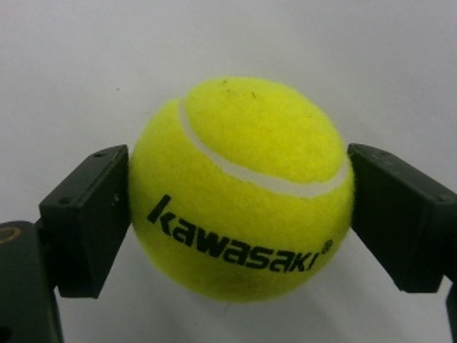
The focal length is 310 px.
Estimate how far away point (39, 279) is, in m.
0.055
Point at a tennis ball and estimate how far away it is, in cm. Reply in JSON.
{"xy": [242, 170], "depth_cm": 6.8}
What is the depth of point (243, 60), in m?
0.133
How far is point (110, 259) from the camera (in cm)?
8.2
